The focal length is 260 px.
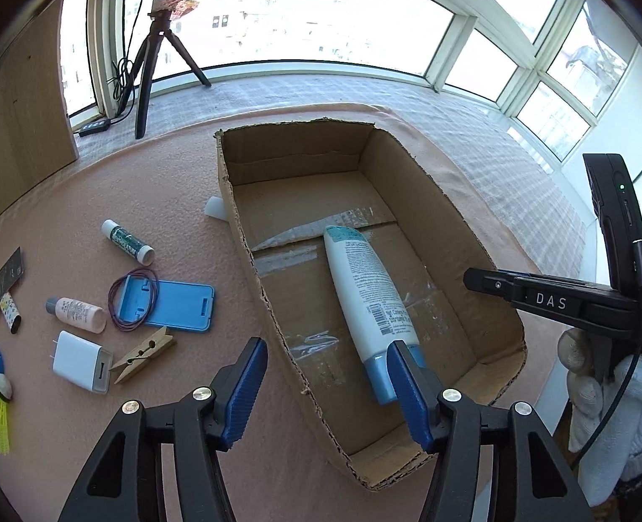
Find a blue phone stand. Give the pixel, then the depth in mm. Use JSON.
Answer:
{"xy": [174, 308], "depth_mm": 173}

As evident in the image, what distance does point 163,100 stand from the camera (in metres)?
0.329

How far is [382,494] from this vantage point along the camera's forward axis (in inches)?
5.23

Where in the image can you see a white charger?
(80,360)

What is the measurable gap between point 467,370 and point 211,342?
219mm

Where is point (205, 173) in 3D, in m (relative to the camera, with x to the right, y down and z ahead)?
(-0.124, -0.096, 0.250)

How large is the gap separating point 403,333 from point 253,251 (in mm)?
136

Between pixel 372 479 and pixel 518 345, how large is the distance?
163 millimetres

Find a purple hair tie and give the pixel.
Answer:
(135,299)

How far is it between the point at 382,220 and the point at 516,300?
155 millimetres

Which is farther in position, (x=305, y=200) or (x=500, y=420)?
(x=305, y=200)

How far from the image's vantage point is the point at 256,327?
7.21 inches

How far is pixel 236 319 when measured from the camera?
0.601 ft

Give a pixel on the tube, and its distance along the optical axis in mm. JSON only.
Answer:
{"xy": [368, 282], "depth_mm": 192}

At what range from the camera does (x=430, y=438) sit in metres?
0.058

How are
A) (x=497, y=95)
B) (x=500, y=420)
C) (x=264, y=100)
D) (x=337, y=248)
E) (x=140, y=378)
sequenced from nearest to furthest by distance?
(x=500, y=420)
(x=140, y=378)
(x=337, y=248)
(x=264, y=100)
(x=497, y=95)

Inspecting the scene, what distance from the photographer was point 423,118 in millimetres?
469

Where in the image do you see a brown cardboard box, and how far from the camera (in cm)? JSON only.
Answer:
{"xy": [410, 165], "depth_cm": 24.5}

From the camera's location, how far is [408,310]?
215mm

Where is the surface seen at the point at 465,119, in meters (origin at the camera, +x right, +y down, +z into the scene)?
(0.420, -0.424, 0.596)

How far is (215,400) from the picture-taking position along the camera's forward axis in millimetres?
71

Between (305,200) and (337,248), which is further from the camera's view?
(305,200)
